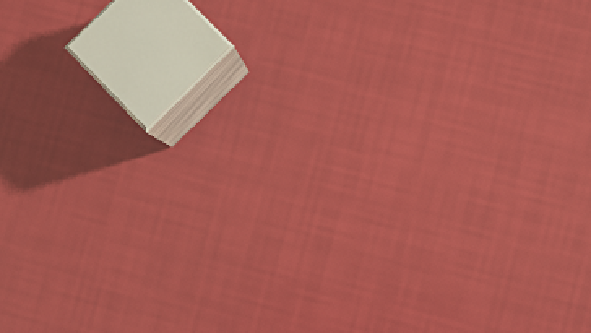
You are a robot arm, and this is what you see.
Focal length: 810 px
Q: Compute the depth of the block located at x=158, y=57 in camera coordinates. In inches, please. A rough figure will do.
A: About 7 in from the camera.
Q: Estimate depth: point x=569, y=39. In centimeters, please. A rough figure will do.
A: Roughly 20 cm from the viewpoint.
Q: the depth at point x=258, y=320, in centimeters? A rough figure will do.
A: 19 cm.
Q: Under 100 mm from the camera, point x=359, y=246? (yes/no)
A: No
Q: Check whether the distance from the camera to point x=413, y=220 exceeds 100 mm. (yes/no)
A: Yes
